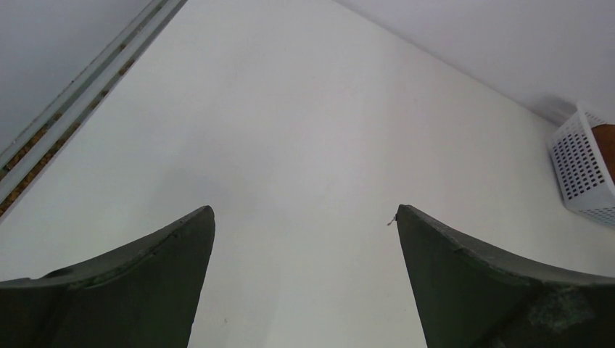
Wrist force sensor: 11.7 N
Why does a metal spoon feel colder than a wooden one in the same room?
Metal conducts heat away from your hand faster than wood does, so it feels colder even at the same temperature.

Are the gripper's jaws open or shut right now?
The gripper is open, with a wide gap between its two fingers.

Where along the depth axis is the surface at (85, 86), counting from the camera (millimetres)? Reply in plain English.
I'd say 404 millimetres.

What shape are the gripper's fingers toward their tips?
They are broad wedges that narrow toward blunt, rounded tips.

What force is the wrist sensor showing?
11.7 N

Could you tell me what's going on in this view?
The robot's two dark fingers reach in from the bottom corners over a mostly bare, pale surface. A white basket with holes in its side sits at the right edge with something brown in it, and a metal rail runs along the upper left.

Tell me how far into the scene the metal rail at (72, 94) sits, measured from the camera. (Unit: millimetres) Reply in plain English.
397 millimetres.

